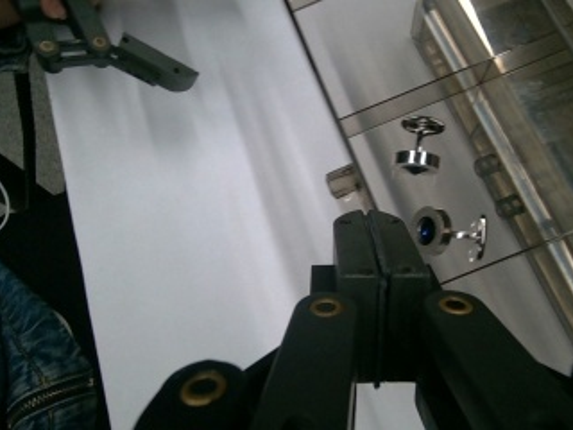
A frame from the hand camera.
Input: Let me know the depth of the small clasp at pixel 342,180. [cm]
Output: 14.3 cm or so.
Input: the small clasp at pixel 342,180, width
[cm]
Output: Something like 1.2 cm.
